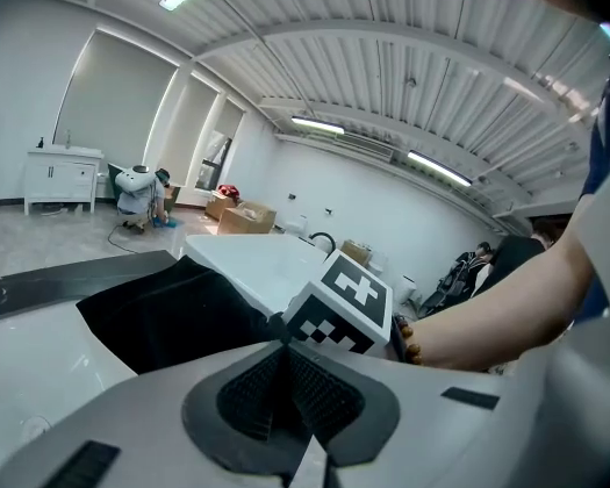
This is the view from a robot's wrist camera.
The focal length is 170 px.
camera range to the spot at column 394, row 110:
230.5 centimetres
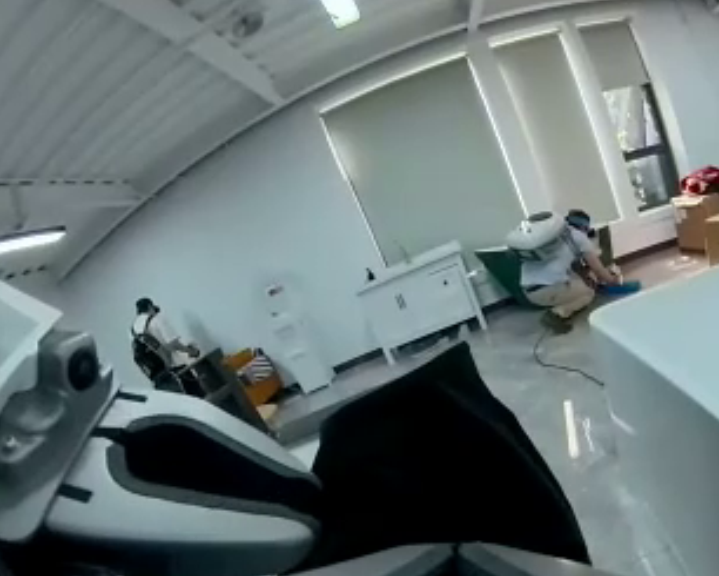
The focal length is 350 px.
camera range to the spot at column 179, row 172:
388.2 centimetres
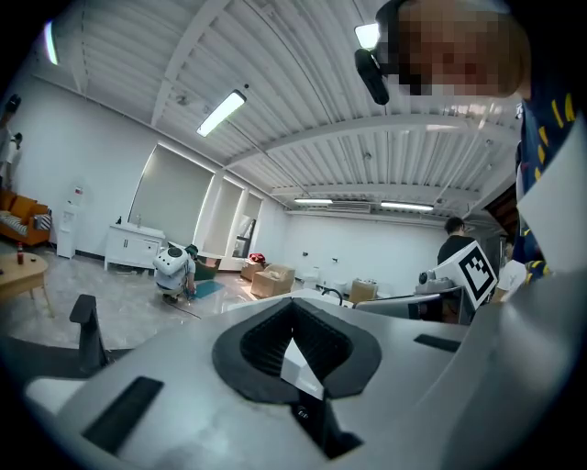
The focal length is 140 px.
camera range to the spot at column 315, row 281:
424.0 centimetres
